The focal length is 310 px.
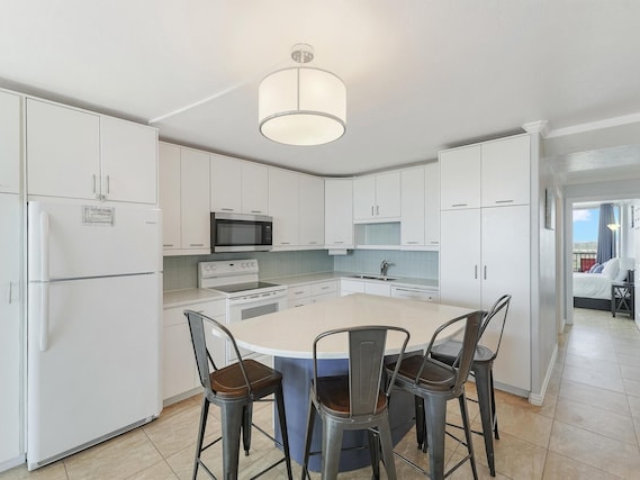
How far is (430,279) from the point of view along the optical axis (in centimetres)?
422

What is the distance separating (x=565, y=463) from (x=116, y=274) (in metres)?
3.28

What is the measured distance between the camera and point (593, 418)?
2.51 metres

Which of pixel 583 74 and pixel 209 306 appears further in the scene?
pixel 209 306

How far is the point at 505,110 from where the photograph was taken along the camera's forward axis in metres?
2.43

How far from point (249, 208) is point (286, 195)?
643mm

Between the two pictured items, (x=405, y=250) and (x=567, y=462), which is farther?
(x=405, y=250)

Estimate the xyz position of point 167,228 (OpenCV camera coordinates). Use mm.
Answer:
(-1481, -108, 2983)

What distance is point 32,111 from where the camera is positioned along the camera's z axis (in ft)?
6.54

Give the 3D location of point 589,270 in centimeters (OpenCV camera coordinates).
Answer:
(739, 83, 860)

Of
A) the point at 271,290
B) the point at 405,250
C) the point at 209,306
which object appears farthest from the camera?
the point at 405,250

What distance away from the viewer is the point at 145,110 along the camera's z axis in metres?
2.39

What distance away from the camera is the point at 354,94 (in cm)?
216

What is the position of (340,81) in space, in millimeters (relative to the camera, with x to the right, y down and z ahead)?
(92, -724, 1419)

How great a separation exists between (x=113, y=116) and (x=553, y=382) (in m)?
4.74

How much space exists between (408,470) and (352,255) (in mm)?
3397

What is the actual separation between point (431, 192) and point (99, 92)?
3.42 metres

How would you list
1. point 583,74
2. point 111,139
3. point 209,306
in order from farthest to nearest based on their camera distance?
1. point 209,306
2. point 111,139
3. point 583,74

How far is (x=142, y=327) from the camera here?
2384 mm

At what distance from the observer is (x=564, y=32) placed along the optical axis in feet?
4.91

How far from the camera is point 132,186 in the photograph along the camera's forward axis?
2.44 metres

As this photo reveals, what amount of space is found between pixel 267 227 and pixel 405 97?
2.25 m
